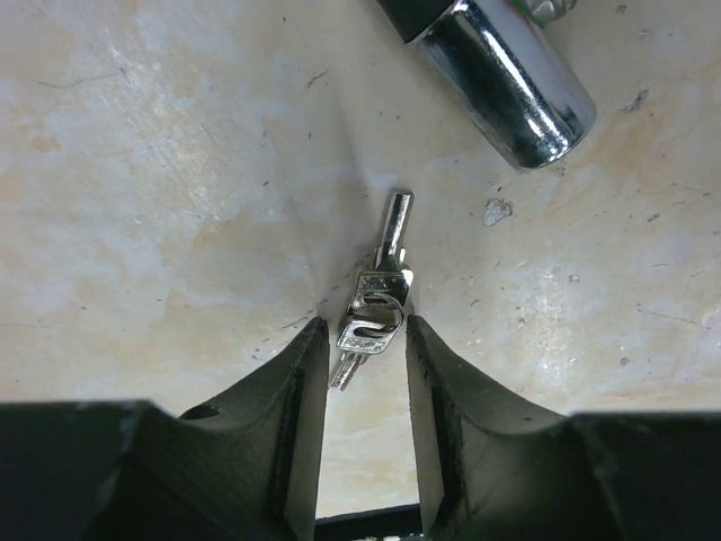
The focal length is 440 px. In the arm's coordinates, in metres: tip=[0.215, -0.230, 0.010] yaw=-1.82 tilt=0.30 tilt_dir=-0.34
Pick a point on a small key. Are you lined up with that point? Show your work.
Small key: at (374, 320)
Where the gripper would land: (369, 327)
Error right in the picture ~ 0.002 m
Error up in the picture ~ 0.005 m
Picture right, in the arm's axes = (cos(yaw), sin(yaw)) = (cos(-1.82), sin(-1.82)) = (-0.247, -0.969)
Picture up, in the arm's axes = (-sin(yaw), cos(yaw)) = (0.969, -0.247)
Move = error right * picture right + error up * picture up = 0.002 * (-0.247, -0.969) + 0.005 * (0.969, -0.247) = (0.004, -0.003) m
Target = tip + move = (0.215, -0.230) + (0.004, -0.003) = (0.219, -0.233) m
Length of the move = sqrt(0.004**2 + (-0.003)**2) = 0.005 m
Lined up (within 0.02 m)? 0.005 < 0.02, so yes
